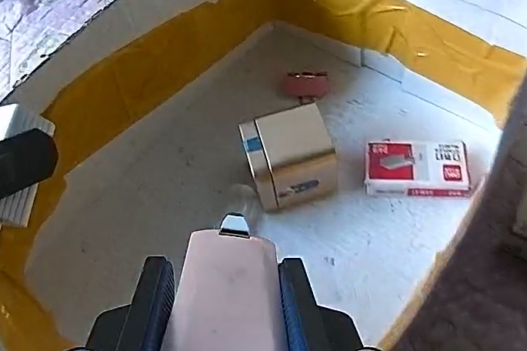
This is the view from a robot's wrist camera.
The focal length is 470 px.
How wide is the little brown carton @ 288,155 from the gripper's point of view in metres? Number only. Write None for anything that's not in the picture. 0.051
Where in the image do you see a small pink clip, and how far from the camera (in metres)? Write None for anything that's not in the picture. 308,81, 0.346 metres
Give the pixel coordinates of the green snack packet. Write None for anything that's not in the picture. None
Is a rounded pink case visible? Yes
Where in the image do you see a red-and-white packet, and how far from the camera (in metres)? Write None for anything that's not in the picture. 415,170, 0.283 metres
